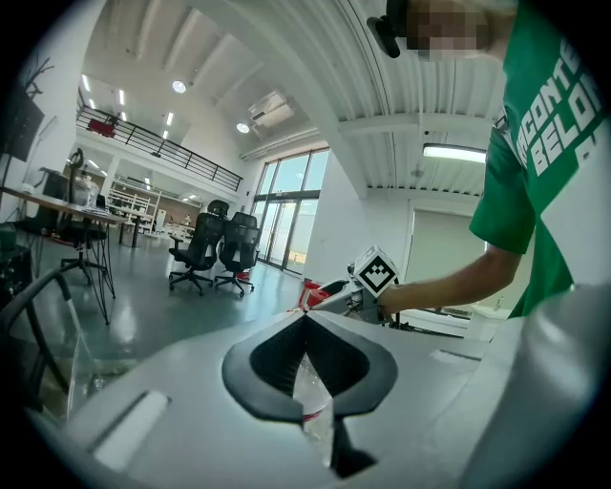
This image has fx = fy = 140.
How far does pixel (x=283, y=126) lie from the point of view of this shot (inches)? 183.1 inches from the camera.
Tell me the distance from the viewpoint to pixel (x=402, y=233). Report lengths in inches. Around 104.7 inches.
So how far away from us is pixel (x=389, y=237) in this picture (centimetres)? Roughly 280.2 centimetres.
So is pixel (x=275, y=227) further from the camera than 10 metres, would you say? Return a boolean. False
